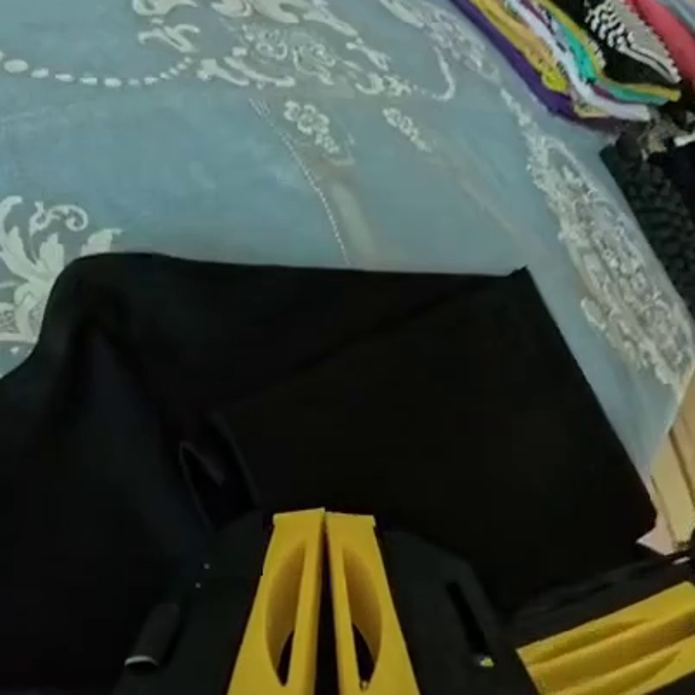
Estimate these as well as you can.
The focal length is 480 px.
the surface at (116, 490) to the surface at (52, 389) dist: 4.1 centimetres
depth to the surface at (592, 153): 72.2 centimetres
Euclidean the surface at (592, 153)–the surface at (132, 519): 82.6 centimetres
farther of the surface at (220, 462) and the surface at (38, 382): the surface at (220, 462)
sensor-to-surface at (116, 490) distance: 14.5 centimetres
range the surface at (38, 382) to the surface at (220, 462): 7.0 centimetres
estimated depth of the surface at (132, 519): 14.3 centimetres
